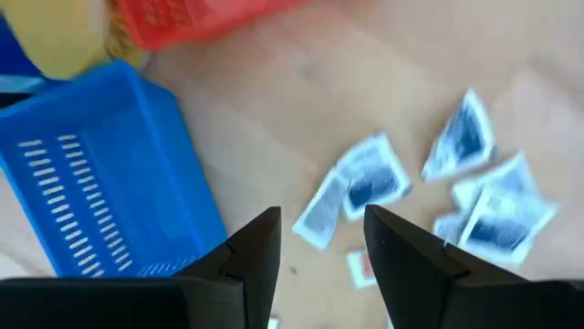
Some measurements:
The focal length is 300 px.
Can you tell how far point [250, 239] is from the camera?
A. 3 cm
B. 5 cm
C. 8 cm
C.
Calculate the distance from point [563, 143] to point [250, 239].
A. 22 cm
B. 12 cm
C. 39 cm
D. 7 cm
A.
Please identify which of point [563, 143] and point [400, 258] is nearest the camera.
A. point [563, 143]
B. point [400, 258]
B.
Depth of point [349, 41] from the viewer?
A. 20 cm
B. 40 cm
A.
Please report the distance between the lens and point [165, 114].
A. 19 cm
B. 12 cm
C. 7 cm
A.
